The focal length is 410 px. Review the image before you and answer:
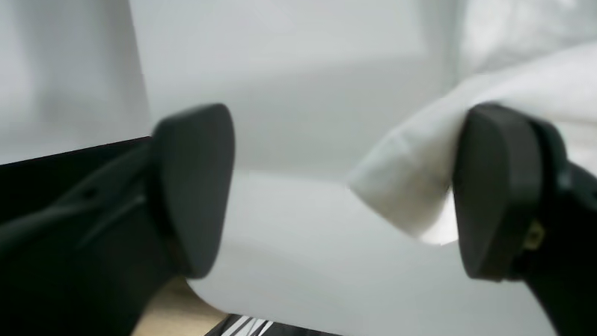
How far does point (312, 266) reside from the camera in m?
0.30

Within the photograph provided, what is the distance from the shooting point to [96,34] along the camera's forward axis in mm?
400

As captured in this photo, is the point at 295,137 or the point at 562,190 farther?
the point at 295,137

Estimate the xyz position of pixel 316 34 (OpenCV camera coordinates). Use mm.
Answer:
(12, -86, 259)

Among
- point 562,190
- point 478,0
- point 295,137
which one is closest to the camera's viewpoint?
point 562,190

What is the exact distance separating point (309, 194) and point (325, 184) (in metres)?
0.02

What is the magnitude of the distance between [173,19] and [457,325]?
0.989 feet

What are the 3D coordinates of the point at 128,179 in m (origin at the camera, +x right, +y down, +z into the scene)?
(-0.032, 0.002, 0.082)

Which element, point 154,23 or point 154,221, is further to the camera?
point 154,23

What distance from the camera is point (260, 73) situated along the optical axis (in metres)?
0.29

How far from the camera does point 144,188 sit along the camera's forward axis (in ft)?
0.27

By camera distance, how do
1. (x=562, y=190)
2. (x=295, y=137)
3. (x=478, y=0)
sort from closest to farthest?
(x=562, y=190)
(x=478, y=0)
(x=295, y=137)

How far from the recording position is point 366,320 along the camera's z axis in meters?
0.29

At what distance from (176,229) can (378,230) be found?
197 millimetres

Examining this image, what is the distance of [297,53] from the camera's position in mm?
271

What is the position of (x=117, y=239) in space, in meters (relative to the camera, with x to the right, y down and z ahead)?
(-0.032, 0.013, 0.078)

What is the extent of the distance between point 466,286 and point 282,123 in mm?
162

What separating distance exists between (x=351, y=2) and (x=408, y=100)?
0.07 meters

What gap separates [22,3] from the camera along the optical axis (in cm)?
43.7

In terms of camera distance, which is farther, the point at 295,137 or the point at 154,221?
the point at 295,137

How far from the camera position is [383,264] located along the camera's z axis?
0.884 ft

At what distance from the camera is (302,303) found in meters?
0.32

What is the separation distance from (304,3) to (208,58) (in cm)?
9.2
